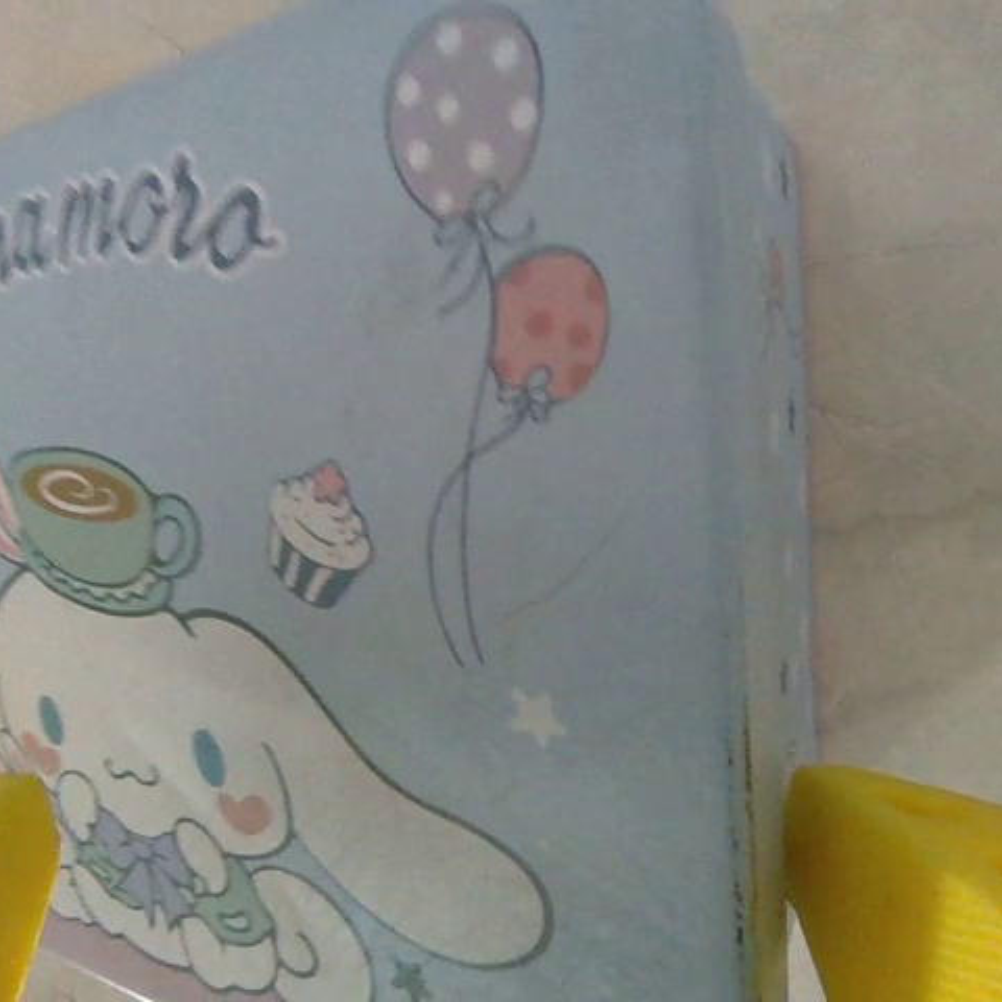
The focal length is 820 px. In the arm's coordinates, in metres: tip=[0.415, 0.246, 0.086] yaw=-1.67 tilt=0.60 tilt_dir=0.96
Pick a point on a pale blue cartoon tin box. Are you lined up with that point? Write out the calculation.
Pale blue cartoon tin box: pixel (293, 437)
Where the gripper would land if lowered vertically: (414, 813)
Offset right in the picture ≈ -0.012 m
Offset up in the picture ≈ 0.042 m
Picture right, in the arm's axes = (cos(yaw), sin(yaw)) = (cos(-1.67), sin(-1.67)) = (-0.099, -0.995)
Picture up, in the arm's axes = (-sin(yaw), cos(yaw)) = (0.995, -0.099)
Move = offset right × picture right + offset up × picture up = -0.012 × (-0.099, -0.995) + 0.042 × (0.995, -0.099) = (0.043, 0.008) m
Target = tip + move = (0.415, 0.246) + (0.043, 0.008) = (0.458, 0.254) m
Length of the move = √(0.043² + 0.008²) = 0.044 m
Lined up (within 0.02 m)? 0.044 ≥ 0.02, so no
